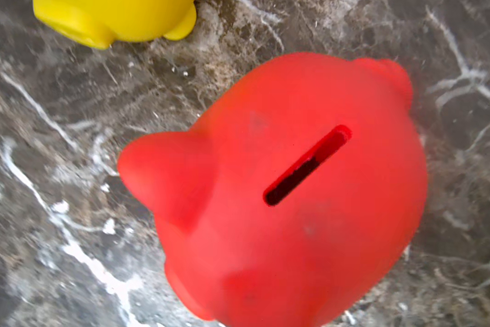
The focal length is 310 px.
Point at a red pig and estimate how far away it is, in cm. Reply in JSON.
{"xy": [284, 209], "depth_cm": 9.1}
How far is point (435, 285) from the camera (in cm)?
18.3
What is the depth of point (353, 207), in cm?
9.3
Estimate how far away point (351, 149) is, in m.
0.093
